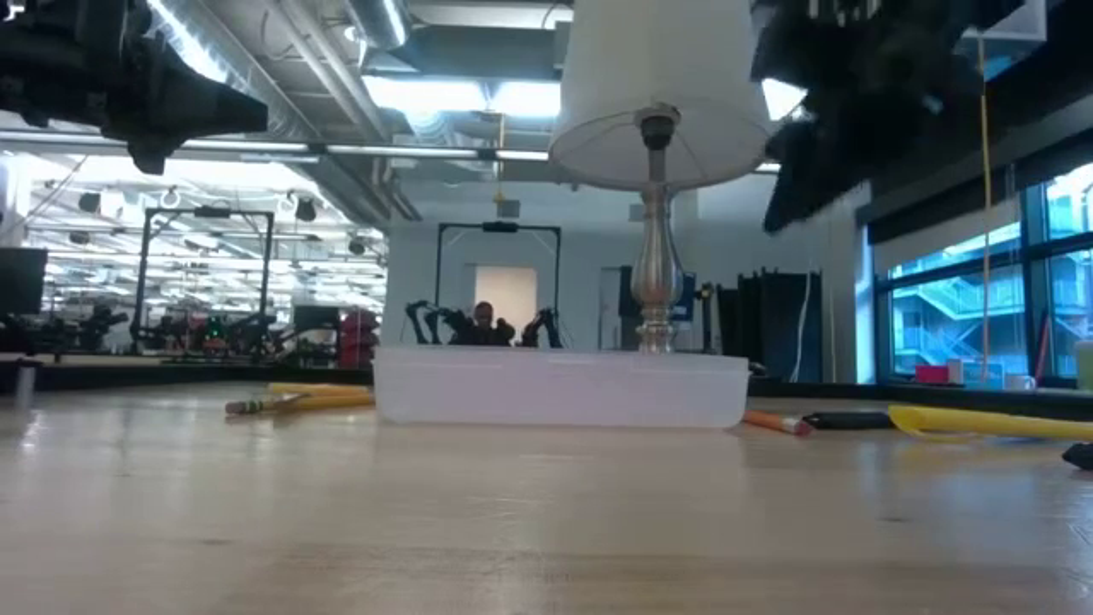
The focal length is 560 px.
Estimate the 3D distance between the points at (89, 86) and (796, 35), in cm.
46.4
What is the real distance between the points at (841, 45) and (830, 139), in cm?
6.6
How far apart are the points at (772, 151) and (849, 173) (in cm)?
9.5
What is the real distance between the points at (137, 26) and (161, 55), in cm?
8.4
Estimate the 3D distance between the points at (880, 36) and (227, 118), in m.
0.459
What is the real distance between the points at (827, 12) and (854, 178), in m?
0.102
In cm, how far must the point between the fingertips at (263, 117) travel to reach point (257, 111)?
1.4
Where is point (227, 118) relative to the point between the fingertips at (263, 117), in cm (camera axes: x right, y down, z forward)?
-1.4, 1.0, -2.6
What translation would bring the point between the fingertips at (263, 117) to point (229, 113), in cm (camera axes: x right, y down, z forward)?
-1.1, 0.7, -2.8
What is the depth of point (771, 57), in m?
0.372
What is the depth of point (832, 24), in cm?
34.0
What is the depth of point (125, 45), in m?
0.324
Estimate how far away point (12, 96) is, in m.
0.358
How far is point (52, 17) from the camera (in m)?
0.365
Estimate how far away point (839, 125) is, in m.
0.338
